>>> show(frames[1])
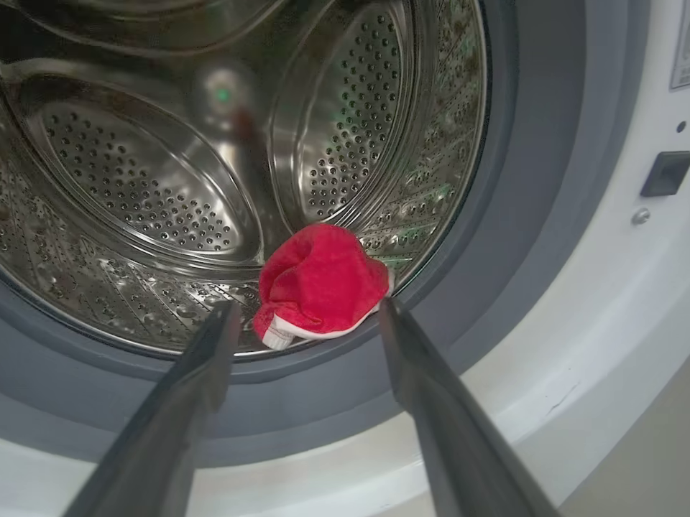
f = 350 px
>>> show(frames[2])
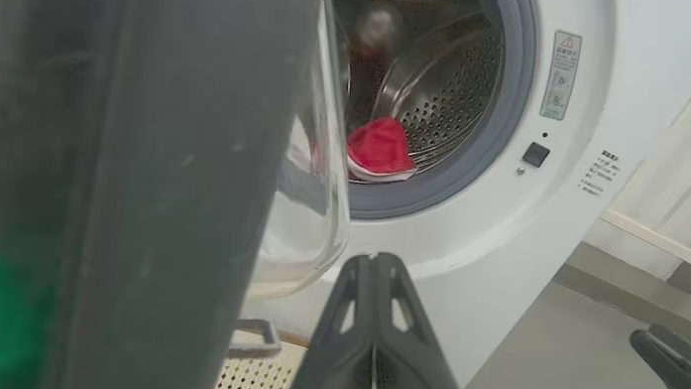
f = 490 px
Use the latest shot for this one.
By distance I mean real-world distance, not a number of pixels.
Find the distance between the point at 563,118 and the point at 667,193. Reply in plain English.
My estimate is 113.6 centimeters.

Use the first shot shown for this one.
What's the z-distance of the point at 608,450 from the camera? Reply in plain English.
Looks like 23.0 centimeters.

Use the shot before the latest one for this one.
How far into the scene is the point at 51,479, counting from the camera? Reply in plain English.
I'd estimate 16.4 centimeters.

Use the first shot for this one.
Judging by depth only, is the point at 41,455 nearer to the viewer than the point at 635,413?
Yes.

